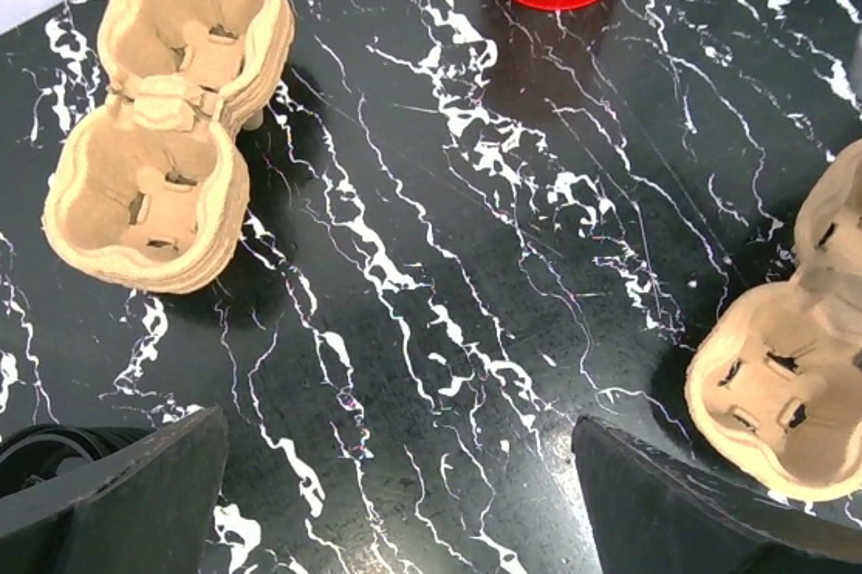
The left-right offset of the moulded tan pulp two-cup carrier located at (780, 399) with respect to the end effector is 22.4 cm right.
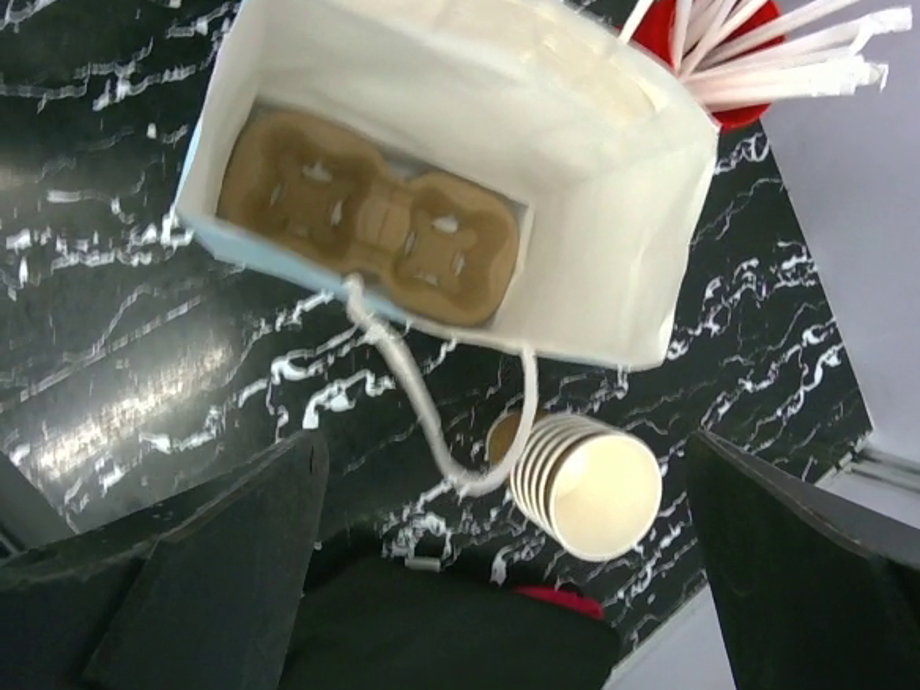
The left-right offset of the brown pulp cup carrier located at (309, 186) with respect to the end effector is 15.0 cm left.
